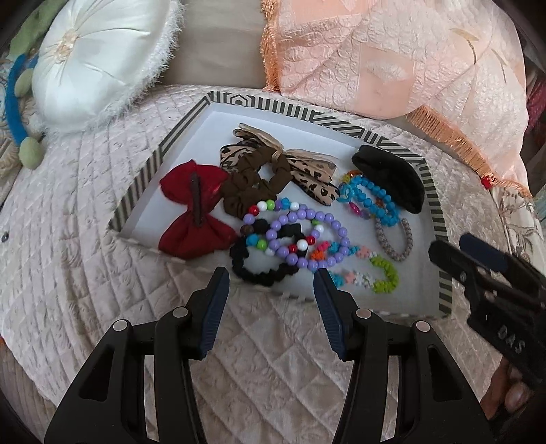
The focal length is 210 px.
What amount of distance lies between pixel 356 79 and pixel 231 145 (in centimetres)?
26.1

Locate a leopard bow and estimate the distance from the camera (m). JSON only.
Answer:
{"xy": [307, 172], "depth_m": 0.201}

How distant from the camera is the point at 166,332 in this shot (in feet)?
0.211

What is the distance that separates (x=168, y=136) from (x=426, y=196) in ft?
1.078

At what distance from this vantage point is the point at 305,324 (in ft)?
0.524

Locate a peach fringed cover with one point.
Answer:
[392,61]

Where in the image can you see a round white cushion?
[99, 58]

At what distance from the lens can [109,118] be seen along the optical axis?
243mm

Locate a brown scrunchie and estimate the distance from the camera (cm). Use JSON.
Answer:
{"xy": [251, 184], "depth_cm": 18.9}

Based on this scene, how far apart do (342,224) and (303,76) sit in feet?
0.897

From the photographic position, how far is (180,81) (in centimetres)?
35.5

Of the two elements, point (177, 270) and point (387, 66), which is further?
point (387, 66)

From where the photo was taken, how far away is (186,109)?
28.4cm

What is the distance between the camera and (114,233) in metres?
0.139

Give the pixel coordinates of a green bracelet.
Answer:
[387, 275]

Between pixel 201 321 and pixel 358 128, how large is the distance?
0.279 m

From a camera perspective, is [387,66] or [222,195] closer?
[222,195]

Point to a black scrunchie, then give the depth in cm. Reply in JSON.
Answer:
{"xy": [263, 273], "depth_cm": 16.5}

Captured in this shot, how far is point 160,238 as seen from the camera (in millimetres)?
161

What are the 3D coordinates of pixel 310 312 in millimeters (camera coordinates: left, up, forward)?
(-34, -74, 165)

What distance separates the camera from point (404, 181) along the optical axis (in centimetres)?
20.6

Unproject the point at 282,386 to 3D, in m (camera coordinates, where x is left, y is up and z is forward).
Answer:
(-0.010, -0.128, 0.131)

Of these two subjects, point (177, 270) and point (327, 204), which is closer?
point (177, 270)
